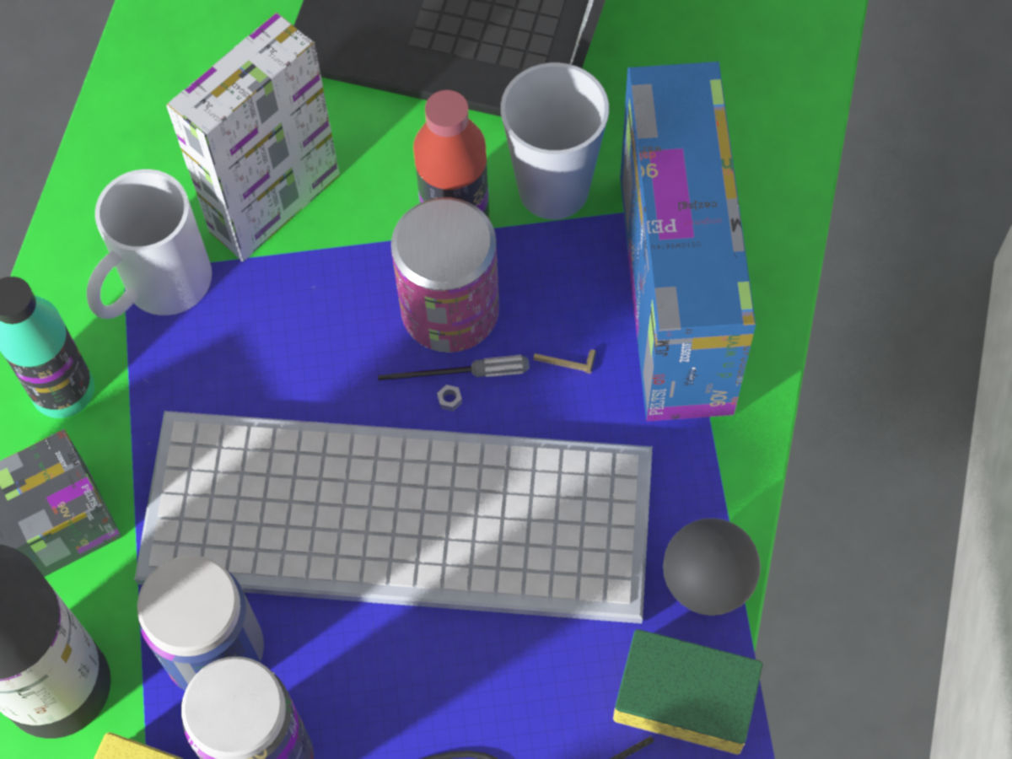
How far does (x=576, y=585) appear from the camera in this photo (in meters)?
1.282

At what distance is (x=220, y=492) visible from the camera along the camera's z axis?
131.2 cm

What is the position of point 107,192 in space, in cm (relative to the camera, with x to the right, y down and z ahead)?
(-28.7, -13.5, 132.1)

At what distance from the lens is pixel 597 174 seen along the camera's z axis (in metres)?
1.437

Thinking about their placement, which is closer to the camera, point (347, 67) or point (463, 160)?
point (463, 160)

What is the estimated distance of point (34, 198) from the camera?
8.074ft

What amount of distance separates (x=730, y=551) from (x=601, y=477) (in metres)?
0.122

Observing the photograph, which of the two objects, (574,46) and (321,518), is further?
(574,46)

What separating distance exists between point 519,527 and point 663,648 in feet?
0.449

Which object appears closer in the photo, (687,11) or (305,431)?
(305,431)

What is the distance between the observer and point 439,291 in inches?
50.39

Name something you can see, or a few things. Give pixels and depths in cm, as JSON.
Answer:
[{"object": "can", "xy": [446, 274], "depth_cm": 127.8}, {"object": "jar", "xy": [196, 616], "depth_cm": 117.6}]

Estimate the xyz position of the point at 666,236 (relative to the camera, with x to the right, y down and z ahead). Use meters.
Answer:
(0.109, -0.097, 1.239)

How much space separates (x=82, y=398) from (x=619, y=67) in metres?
0.501

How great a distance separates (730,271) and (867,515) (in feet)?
3.585

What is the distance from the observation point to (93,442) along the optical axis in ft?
4.426

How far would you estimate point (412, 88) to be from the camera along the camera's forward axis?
4.788ft

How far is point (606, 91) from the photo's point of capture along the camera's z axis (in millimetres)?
1469
